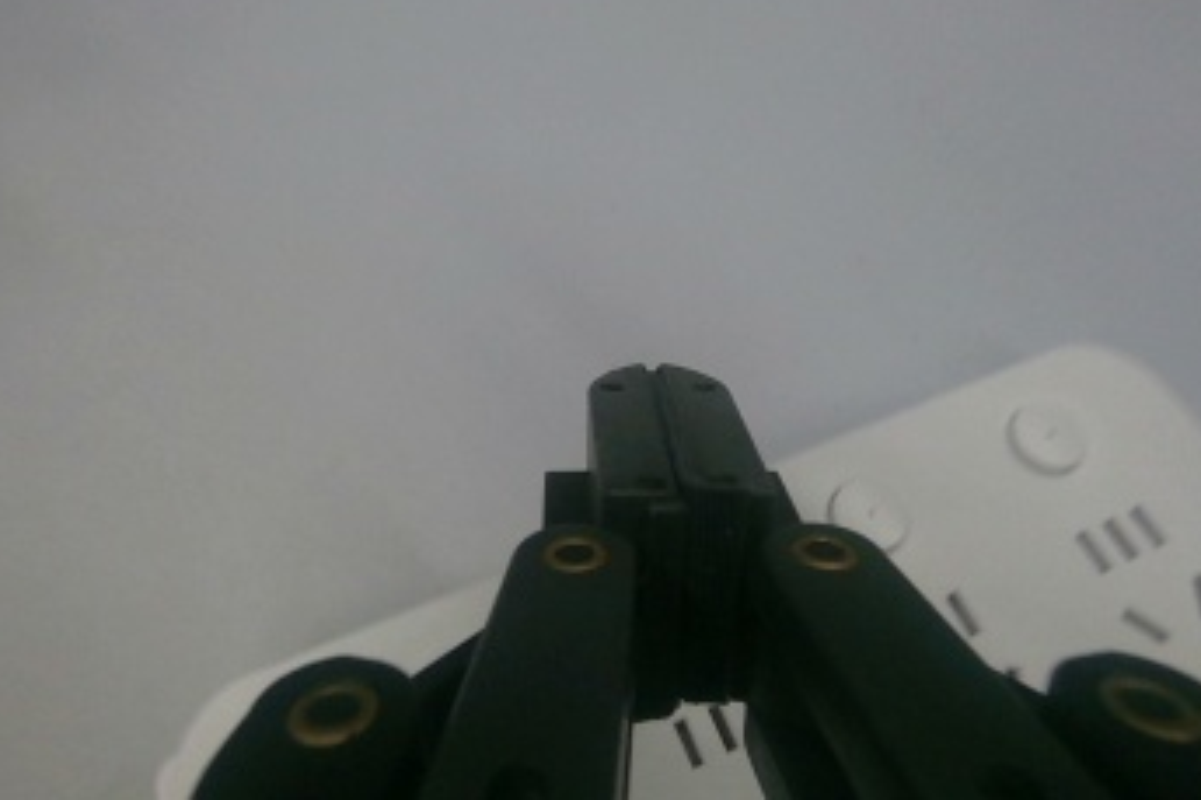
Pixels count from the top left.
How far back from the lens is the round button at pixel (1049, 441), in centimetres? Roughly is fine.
14 cm
